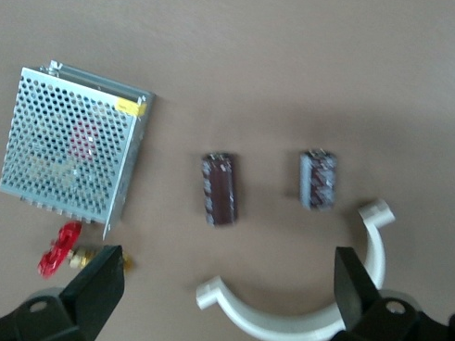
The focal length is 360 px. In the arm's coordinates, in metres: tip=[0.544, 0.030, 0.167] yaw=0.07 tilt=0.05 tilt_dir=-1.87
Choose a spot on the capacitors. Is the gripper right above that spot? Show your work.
Capacitors: at (221, 187)
Spot straight below the gripper: (243, 171)
Error right in the image ≈ -0.020 m
Error up in the image ≈ -0.009 m
Image right, in the arm's axes = (cos(yaw), sin(yaw)) = (cos(0.07), sin(0.07)) = (0.998, 0.070)
Image up, in the arm's axes = (-sin(yaw), cos(yaw)) = (-0.070, 0.998)
Move = error right · image right + error up · image up = -0.020 · (0.998, 0.070) + (-0.009) · (-0.070, 0.998) = (-0.019, -0.010) m
New position = tip + move = (0.544, 0.030) + (-0.019, -0.010) = (0.525, 0.020) m
Length of the move = √((-0.019)² + (-0.010)²) = 0.021 m
Lined up (within 0.02 m)? 0.021 ≥ 0.02, so no
